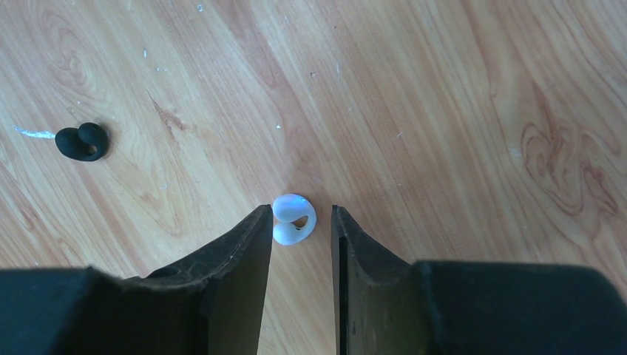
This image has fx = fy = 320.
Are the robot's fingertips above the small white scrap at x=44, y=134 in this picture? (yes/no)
No.
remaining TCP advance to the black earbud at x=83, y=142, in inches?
2 inches.
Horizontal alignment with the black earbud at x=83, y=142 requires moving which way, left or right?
Left.
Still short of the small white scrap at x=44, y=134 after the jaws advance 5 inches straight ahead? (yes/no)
No.
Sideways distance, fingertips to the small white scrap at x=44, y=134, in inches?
Left 6 inches.
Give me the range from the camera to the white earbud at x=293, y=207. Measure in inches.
7 inches.
